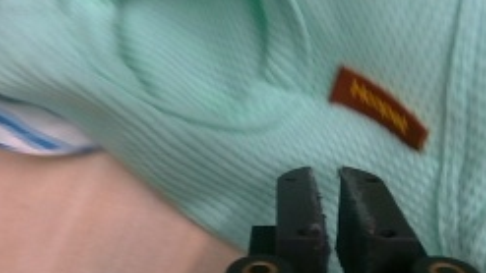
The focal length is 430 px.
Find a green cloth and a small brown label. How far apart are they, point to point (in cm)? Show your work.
Green cloth: at (286, 89), depth ~ 11.9 cm
Small brown label: at (378, 107), depth ~ 11.5 cm
Offset across the image ~ 2.5 cm
Depth offset = 11.9 - 11.5 = 0.4 cm
Straight-line distance = sqrt(offset across the image**2 + depth offset**2) = sqrt(2.5**2 + 0.4**2) = 2.5 cm
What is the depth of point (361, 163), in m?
0.11
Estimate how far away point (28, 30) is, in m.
0.10
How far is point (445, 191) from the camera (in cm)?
10.6
